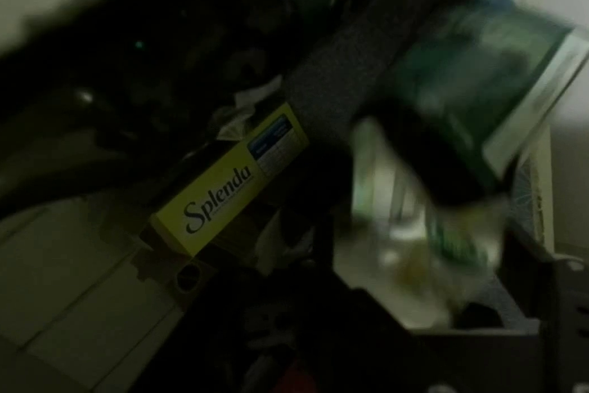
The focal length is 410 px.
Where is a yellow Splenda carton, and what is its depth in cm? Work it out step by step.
Position in the image: (194, 216)
Edge pixels: (166, 242), (299, 126)
Size in pixels = √((299 − 166)² + (242 − 126)²) = 176 px
Physical size ≈ 14.9 cm
Distance = focal length × physical size / size in pixels = 410 × 14.9 / 176 = 34.7 cm
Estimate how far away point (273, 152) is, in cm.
35.7
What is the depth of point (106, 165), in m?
0.108
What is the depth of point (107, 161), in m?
0.107
